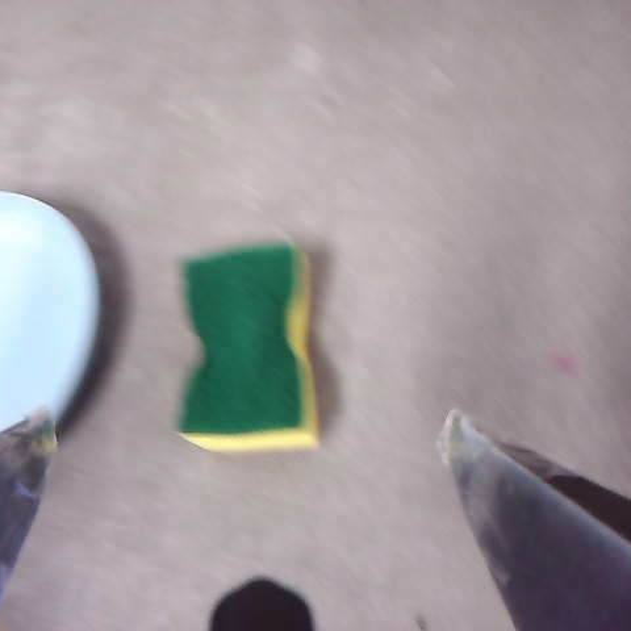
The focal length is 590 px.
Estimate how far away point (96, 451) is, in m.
0.34
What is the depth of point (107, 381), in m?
0.36
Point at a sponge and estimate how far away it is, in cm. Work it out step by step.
Location: (249, 401)
Edges: (241, 249), (250, 450)
Size in the image = sqrt((250 - 241)^2 + (450 - 249)^2) = 201 px
Real size ≈ 10.4 cm
Depth = focal length * real size / size in the image = 590 * 10.4 / 201 = 30.5 cm
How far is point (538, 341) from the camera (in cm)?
28.4
